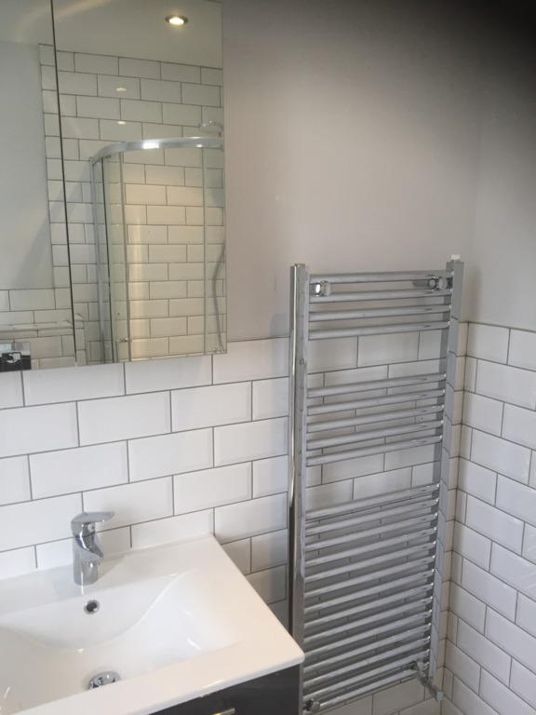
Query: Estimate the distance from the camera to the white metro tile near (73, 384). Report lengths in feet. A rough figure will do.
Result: roughly 6 feet
